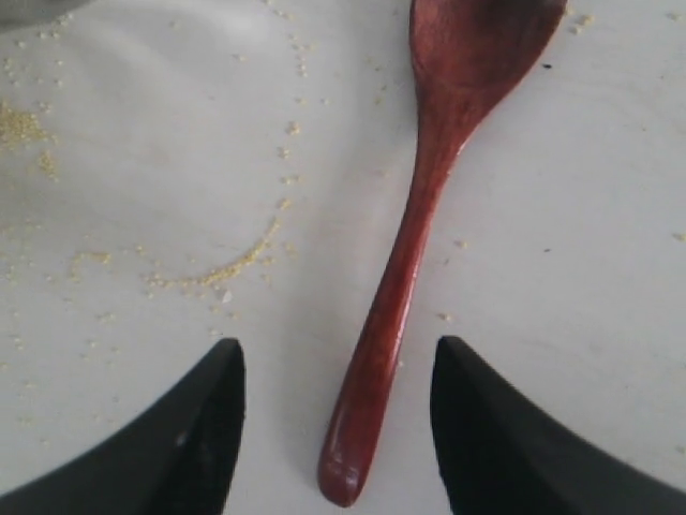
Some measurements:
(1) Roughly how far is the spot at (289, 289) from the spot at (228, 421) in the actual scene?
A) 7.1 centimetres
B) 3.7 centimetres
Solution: A) 7.1 centimetres
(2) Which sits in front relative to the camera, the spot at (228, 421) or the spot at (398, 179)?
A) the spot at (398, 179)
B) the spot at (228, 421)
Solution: B) the spot at (228, 421)
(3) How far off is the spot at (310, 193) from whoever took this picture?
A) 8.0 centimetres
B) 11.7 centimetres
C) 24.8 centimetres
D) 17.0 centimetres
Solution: D) 17.0 centimetres
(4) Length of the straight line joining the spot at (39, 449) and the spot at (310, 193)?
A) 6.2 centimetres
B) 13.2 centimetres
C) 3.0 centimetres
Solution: B) 13.2 centimetres
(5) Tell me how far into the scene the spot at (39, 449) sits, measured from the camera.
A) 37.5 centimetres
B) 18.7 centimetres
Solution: B) 18.7 centimetres
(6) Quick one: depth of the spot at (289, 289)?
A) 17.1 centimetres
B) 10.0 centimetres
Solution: A) 17.1 centimetres
